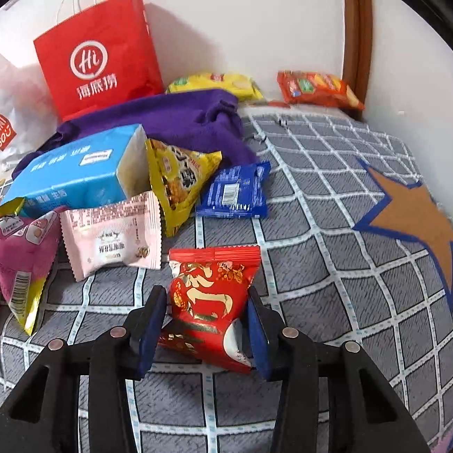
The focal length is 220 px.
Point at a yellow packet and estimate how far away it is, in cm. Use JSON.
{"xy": [178, 178], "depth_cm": 14.5}
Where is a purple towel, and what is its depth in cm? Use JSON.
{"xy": [173, 118], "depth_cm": 29.9}
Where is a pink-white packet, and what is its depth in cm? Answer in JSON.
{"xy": [113, 240], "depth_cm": 13.5}
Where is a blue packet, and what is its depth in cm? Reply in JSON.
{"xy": [235, 192], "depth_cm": 16.0}
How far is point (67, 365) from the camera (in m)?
0.056
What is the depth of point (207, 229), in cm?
15.8
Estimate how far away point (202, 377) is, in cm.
9.2
